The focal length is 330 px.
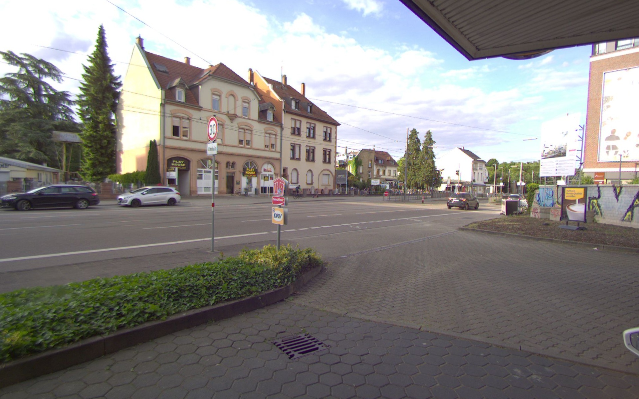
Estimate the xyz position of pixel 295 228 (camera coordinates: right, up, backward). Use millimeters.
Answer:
(-1095, -1042, -13523)

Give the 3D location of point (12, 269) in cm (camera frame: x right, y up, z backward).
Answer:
(-576, -121, -611)

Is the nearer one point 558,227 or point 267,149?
point 558,227

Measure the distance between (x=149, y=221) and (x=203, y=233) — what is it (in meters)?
3.81

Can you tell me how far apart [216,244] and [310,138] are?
135 ft

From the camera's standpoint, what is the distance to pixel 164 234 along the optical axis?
11.0 m

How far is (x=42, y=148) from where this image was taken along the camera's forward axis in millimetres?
66122

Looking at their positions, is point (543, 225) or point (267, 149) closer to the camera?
point (543, 225)

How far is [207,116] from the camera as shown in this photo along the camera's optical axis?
27.4 ft

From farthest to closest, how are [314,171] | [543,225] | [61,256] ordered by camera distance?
[314,171] → [543,225] → [61,256]

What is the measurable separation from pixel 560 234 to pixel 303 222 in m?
9.51

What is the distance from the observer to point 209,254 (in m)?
7.81

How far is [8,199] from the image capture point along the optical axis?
1868cm

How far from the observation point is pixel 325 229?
523 inches

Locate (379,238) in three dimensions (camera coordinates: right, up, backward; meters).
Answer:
(1.98, -1.20, -11.23)

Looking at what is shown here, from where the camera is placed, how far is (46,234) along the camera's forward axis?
9.90m

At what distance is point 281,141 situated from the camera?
44818 mm

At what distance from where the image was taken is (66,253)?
7955 millimetres

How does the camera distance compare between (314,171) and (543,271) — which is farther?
(314,171)

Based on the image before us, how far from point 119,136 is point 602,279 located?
149 ft

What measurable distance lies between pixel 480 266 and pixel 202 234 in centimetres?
859

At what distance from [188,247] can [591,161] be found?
1527 inches

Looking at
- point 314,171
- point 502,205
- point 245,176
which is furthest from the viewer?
point 314,171
